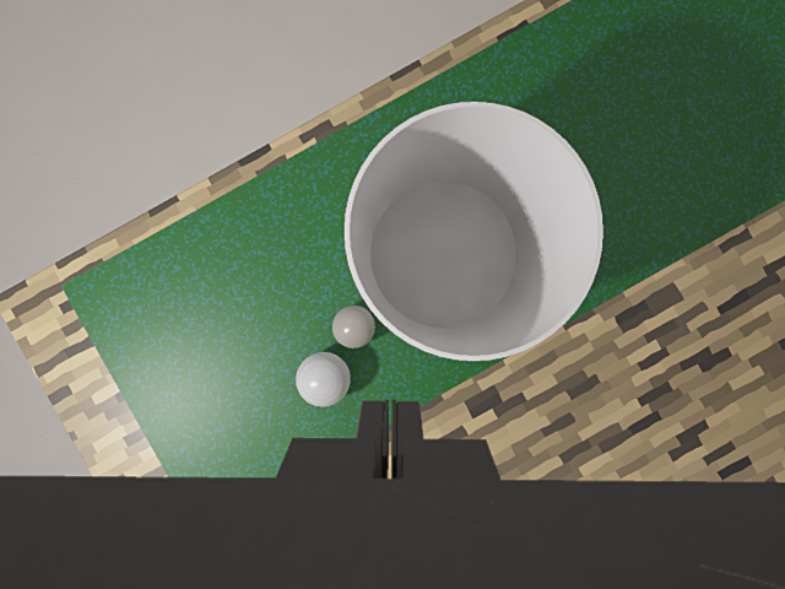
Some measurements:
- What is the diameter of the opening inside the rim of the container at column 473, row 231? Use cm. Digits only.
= 13.3
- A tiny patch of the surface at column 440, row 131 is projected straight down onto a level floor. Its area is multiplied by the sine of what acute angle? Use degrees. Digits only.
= 1
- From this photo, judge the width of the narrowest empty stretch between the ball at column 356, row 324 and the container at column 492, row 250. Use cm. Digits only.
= 1.3
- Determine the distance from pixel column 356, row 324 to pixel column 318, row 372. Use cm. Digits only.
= 4.6
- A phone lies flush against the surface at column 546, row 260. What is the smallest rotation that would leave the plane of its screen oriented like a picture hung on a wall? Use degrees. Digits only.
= 3
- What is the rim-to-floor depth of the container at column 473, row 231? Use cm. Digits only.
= 14.7
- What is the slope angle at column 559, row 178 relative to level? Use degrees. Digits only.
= 89
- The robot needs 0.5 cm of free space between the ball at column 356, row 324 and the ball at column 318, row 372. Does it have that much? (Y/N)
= Y
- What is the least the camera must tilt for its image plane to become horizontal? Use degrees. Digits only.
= 0
